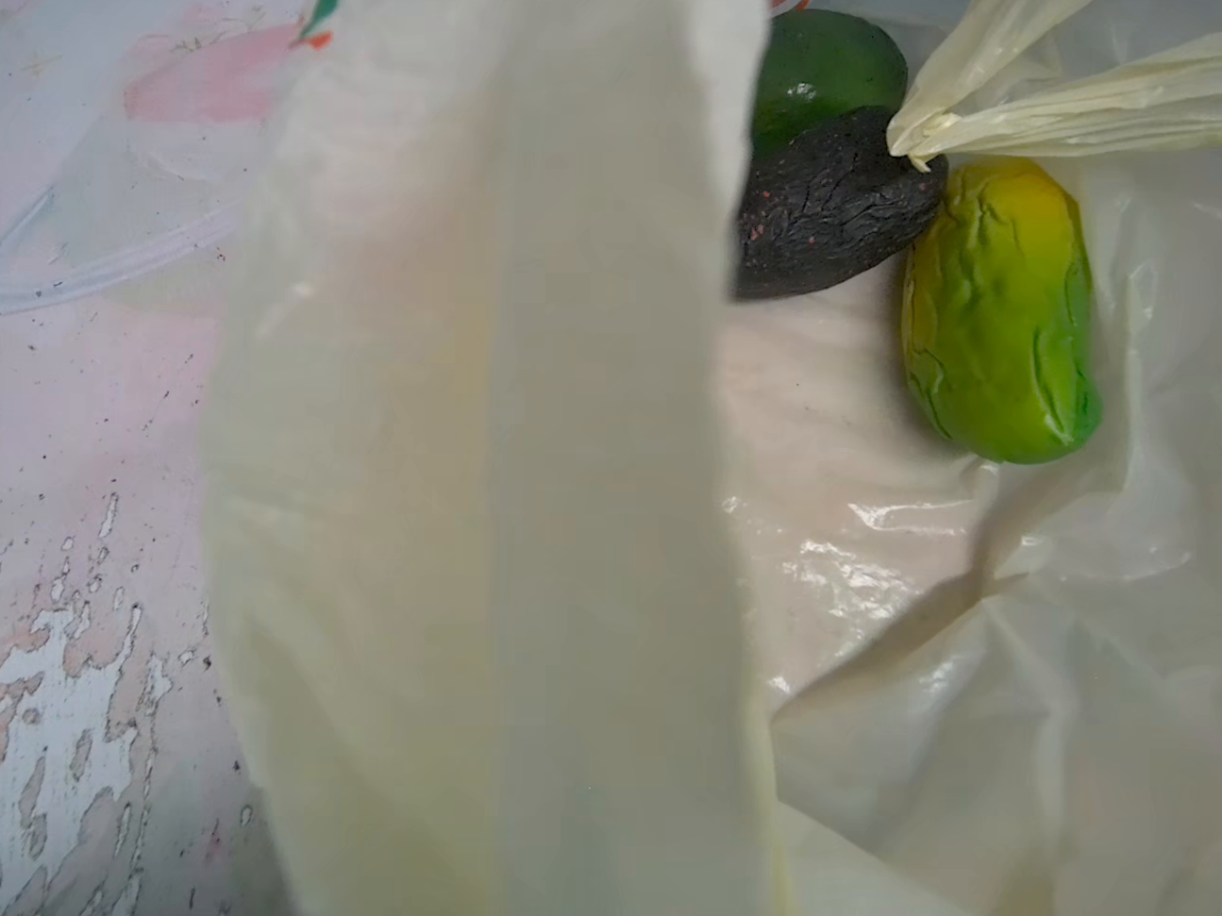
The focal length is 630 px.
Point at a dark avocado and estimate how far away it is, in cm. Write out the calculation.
Pixel: (838, 204)
Edge pixels: (794, 139), (862, 270)
Size in pixels = √((862 − 794)² + (270 − 139)²) = 148 px
Actual size ≈ 4.7 cm
Distance = focal length × actual size ÷ size in pixels = 630 × 4.7 ÷ 148 = 20.0 cm
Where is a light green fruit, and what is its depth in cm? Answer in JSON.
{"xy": [995, 325], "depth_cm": 17.5}
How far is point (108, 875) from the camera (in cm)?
18.8
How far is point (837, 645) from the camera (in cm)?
18.7
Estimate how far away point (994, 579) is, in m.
0.186
